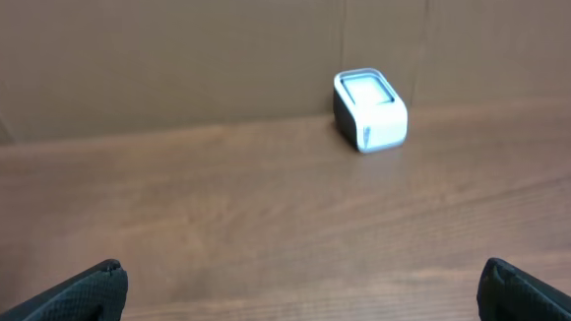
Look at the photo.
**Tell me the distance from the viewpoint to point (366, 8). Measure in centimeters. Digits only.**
53.8

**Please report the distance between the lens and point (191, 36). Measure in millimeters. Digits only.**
549

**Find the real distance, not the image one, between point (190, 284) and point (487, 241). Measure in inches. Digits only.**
12.7

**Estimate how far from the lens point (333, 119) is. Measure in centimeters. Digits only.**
61.0

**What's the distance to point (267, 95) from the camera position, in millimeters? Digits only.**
612

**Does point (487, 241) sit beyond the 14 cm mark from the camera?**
yes

